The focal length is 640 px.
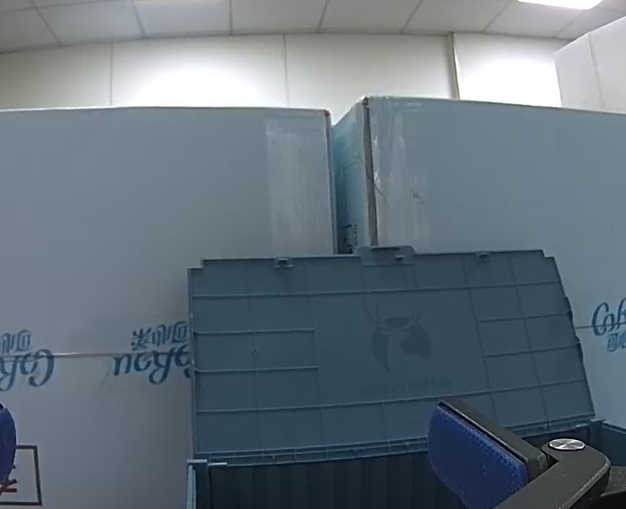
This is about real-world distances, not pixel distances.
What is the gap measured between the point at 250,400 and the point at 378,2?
3.807m

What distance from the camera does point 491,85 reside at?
13.542 ft

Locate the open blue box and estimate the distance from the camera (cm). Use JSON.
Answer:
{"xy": [380, 432], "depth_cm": 28.1}

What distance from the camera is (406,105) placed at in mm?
350

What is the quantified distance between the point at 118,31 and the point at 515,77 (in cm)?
268.4

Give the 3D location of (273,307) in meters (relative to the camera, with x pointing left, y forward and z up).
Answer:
(0.019, 0.304, -0.025)

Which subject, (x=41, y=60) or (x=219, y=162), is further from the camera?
(x=41, y=60)

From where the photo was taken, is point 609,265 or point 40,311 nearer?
point 40,311

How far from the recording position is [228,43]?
4026mm

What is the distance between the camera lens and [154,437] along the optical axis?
1.081 ft

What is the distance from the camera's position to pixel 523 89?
4.144 m

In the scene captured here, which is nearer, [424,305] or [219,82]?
[424,305]

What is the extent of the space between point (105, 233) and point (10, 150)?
72 mm

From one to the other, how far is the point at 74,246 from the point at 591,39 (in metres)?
0.421

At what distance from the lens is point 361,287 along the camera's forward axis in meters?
0.316

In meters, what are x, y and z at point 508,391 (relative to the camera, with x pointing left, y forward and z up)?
(-0.098, 0.300, -0.067)

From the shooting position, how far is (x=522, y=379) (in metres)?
0.305

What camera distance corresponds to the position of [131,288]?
33.1cm
